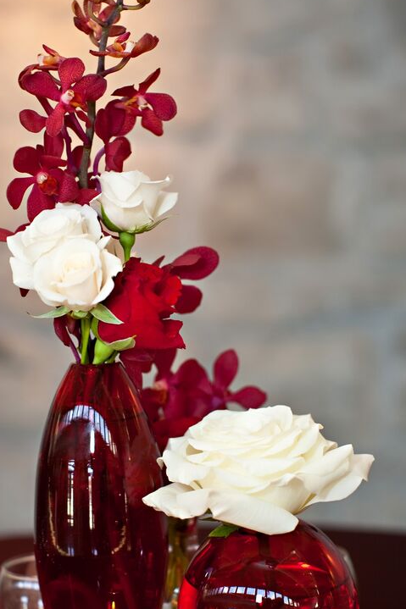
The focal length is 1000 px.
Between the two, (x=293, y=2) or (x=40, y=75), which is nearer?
(x=40, y=75)

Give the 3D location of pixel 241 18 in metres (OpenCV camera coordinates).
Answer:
(0.08, -0.62, 2.20)

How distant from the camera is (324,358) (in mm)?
2222

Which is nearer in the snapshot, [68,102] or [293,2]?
[68,102]

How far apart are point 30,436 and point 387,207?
0.98 meters

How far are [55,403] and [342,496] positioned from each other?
0.81 ft

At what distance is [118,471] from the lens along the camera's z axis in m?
0.79

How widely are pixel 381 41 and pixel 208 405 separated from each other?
55.9 inches

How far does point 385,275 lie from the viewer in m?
2.18

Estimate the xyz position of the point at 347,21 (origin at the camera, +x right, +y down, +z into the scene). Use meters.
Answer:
(0.31, -0.60, 2.15)

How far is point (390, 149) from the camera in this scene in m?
2.15

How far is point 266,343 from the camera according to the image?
2.23 metres

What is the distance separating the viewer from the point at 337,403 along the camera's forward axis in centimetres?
221

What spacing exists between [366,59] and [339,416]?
77 centimetres

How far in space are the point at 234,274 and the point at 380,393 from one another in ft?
1.35

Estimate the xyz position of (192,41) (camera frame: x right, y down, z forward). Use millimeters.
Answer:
(-23, -579, 2213)

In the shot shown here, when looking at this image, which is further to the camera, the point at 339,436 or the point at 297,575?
the point at 339,436

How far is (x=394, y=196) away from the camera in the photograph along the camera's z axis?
215 centimetres

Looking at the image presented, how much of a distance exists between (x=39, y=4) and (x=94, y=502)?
5.72ft

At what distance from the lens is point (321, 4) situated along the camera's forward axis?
2.16 m

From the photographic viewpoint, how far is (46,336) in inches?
91.1
